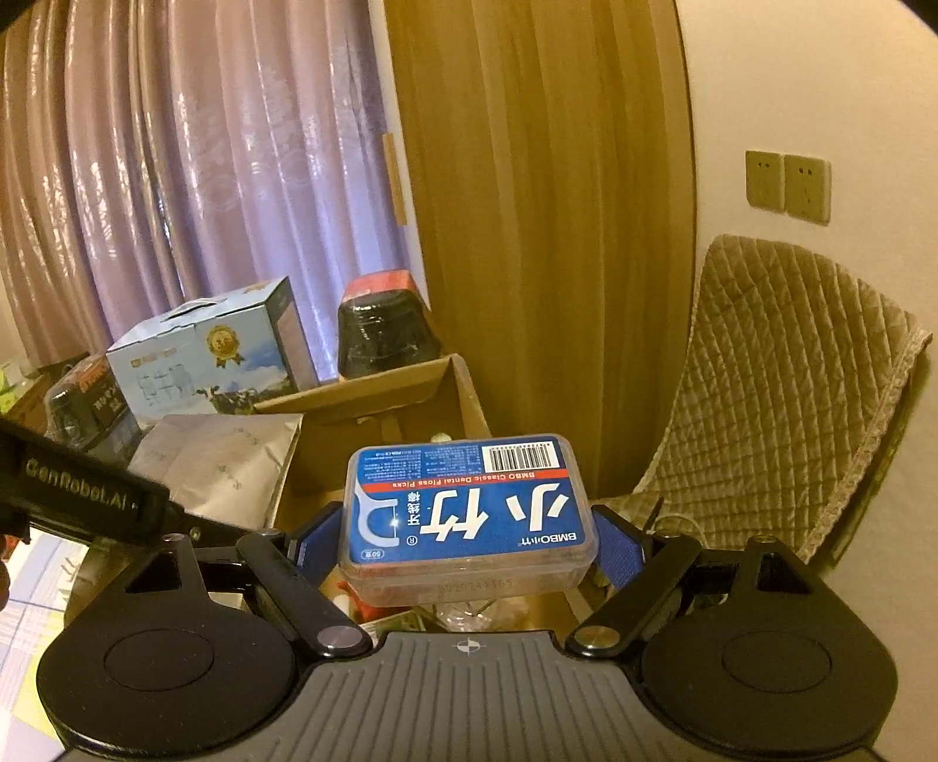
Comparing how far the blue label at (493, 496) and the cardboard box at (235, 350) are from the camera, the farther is the cardboard box.
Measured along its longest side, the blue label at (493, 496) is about 6.8 cm.
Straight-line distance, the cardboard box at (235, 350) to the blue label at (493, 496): 48.1 cm.
